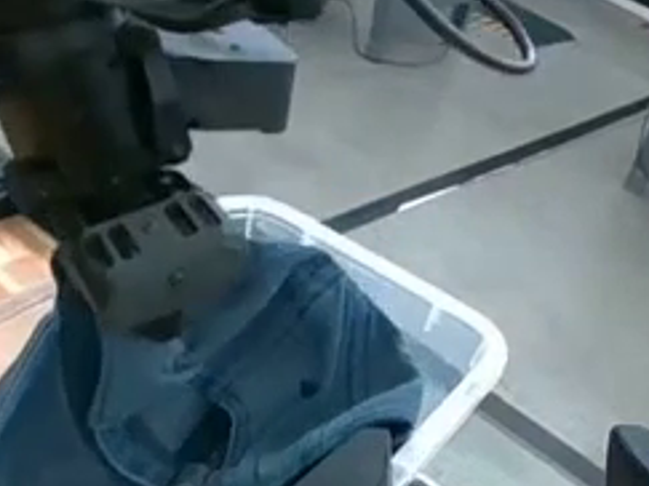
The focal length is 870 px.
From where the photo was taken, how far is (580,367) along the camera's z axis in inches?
85.05

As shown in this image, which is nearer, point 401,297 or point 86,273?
point 86,273

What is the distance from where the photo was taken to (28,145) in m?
0.327

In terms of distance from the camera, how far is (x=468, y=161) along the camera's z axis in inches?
119.05

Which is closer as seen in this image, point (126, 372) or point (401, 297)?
point (126, 372)

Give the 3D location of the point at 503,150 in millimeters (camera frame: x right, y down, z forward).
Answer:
(659, -334, 3170)

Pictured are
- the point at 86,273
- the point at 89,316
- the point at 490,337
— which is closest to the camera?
the point at 86,273

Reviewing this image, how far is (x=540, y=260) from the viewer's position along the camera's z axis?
101.04 inches

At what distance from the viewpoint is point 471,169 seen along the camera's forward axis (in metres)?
2.983

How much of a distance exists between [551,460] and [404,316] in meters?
1.516

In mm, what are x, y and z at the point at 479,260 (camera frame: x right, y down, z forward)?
(453, 51, 2497)

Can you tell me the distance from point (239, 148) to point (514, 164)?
3.231 feet

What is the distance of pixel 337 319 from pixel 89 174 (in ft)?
0.555

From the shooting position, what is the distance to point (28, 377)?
381 mm

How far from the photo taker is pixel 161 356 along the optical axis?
0.411 m

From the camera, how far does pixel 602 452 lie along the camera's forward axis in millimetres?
1896

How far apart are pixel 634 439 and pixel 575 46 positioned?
4569mm

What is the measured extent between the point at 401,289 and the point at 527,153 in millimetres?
2840

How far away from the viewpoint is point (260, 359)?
44.7 centimetres

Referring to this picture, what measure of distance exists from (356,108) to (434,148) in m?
0.328

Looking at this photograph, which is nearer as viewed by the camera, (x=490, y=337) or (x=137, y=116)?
(x=137, y=116)

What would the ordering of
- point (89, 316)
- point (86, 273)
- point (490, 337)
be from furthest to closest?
point (490, 337) > point (89, 316) > point (86, 273)

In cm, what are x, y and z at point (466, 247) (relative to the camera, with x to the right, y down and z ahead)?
(42.3, 1.3, 255.6)
